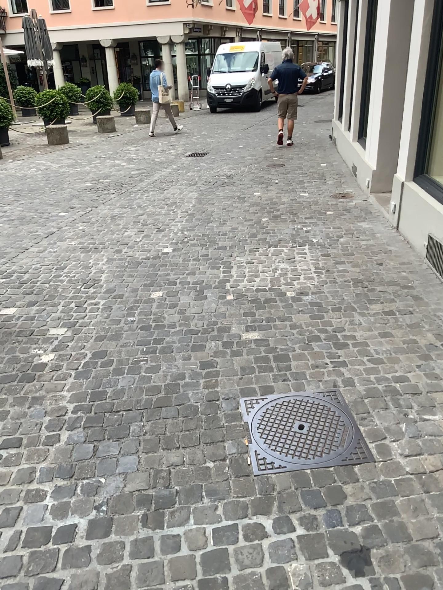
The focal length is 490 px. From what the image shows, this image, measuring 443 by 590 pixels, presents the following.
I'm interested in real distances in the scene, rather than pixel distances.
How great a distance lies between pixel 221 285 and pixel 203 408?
1.51m

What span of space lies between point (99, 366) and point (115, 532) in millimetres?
1209

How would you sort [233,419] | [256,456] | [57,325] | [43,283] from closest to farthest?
[256,456] → [233,419] → [57,325] → [43,283]

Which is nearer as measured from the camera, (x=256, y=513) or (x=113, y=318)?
(x=256, y=513)

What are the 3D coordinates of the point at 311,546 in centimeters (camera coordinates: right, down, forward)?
(32, 91, 173)

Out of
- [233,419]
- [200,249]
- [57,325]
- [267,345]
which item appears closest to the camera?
[233,419]

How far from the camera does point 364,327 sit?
10.2ft

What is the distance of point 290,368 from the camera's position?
276 centimetres

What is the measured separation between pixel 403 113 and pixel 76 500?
4.15 m

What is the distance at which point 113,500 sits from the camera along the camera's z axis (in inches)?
77.8

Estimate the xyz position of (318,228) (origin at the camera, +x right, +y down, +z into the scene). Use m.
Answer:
(0.98, -0.60, 4.90)

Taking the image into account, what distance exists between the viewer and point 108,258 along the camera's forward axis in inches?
181

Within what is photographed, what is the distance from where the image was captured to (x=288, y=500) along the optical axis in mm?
1917

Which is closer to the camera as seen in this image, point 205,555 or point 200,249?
point 205,555

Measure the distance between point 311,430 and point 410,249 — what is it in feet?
8.33

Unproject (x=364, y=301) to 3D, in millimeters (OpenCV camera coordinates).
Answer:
(1004, 93, 3418)

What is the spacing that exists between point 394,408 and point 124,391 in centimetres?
139

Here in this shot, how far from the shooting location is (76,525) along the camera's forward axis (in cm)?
187

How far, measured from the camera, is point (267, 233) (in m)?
4.88

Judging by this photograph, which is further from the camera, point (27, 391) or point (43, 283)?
point (43, 283)

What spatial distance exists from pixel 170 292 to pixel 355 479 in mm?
2170

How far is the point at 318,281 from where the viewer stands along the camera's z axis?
380 cm

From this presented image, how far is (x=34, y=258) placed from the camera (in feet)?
15.4
